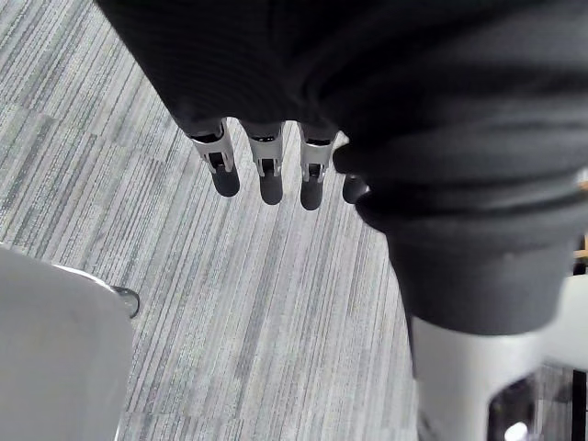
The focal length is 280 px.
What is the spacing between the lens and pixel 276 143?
0.468 feet

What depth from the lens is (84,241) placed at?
512 mm

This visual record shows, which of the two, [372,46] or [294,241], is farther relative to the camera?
[294,241]

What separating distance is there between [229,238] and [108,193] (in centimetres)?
24.5

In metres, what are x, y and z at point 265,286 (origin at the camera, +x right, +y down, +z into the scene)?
(-0.089, 0.135, 0.678)

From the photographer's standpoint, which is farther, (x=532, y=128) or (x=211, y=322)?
(x=211, y=322)

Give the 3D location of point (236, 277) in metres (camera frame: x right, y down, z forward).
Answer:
(-0.152, 0.109, 0.643)

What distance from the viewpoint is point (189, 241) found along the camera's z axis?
23.57 inches

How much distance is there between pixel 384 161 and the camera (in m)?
0.056

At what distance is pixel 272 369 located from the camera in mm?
669

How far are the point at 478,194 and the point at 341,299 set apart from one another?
767mm

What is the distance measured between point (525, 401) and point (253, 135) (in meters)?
0.127

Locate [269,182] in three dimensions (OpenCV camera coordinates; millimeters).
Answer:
(-21, -31, 177)

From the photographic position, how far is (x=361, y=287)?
0.826m

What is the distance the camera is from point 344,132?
0.219ft

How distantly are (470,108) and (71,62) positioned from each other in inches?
28.86

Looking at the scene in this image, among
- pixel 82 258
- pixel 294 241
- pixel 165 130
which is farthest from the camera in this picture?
pixel 294 241

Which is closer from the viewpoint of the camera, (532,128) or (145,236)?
(532,128)

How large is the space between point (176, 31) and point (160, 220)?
0.576 m

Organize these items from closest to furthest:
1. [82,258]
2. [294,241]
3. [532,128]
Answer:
[532,128] → [82,258] → [294,241]

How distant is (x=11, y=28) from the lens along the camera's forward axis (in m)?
0.483

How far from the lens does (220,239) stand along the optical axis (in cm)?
63.3

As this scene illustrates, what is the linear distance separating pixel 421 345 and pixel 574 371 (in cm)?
184.7
